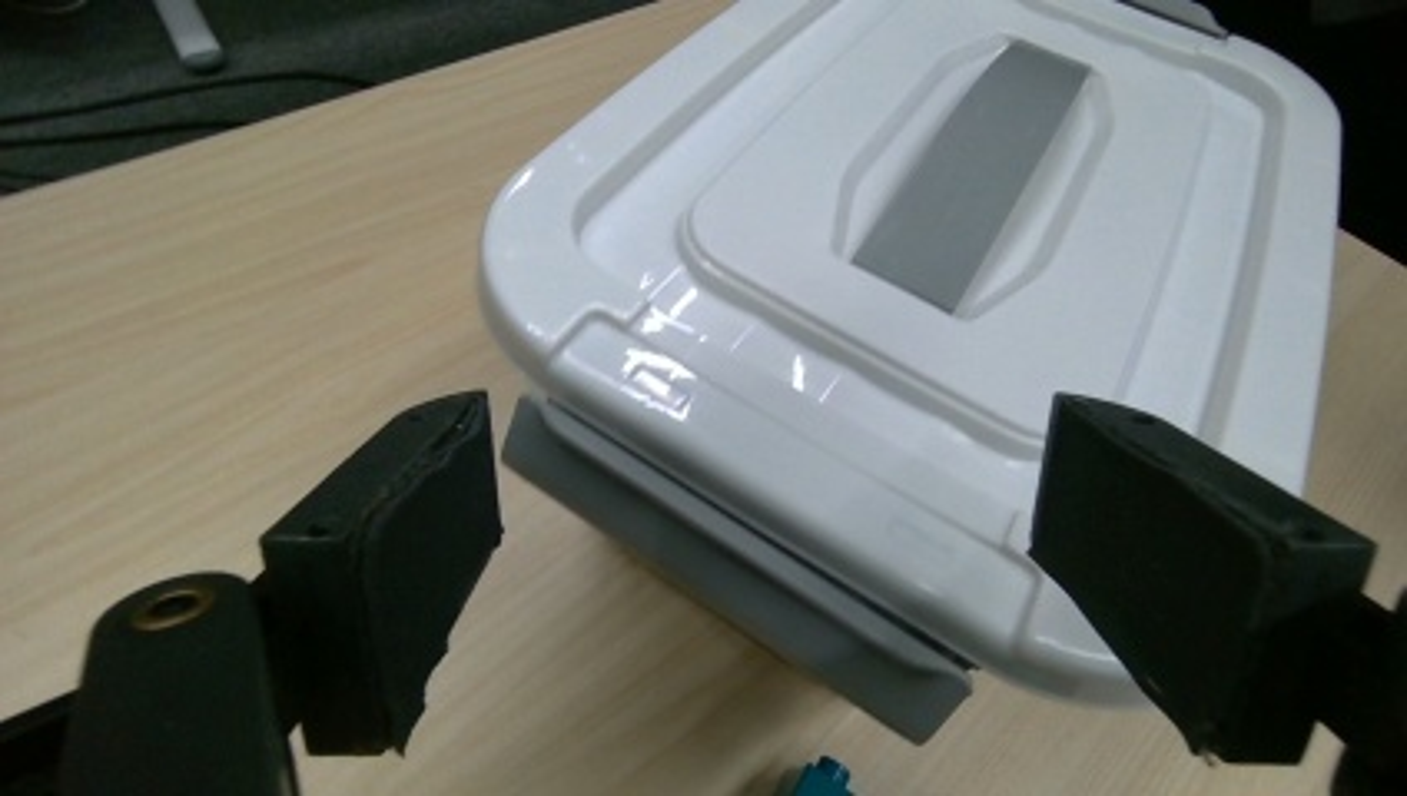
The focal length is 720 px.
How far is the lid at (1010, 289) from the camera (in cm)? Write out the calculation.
Real span ~ 16.9 cm
Endpoints: (656, 67), (1302, 472)
Span in the image = sqrt((1302 - 656)**2 + (472 - 67)**2) = 762 px
Distance from the camera = focal length * real span / span in the image = 720 * 16.9 / 762 = 16.0 cm
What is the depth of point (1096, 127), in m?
0.206
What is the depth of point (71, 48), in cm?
130.2
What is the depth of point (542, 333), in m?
0.136
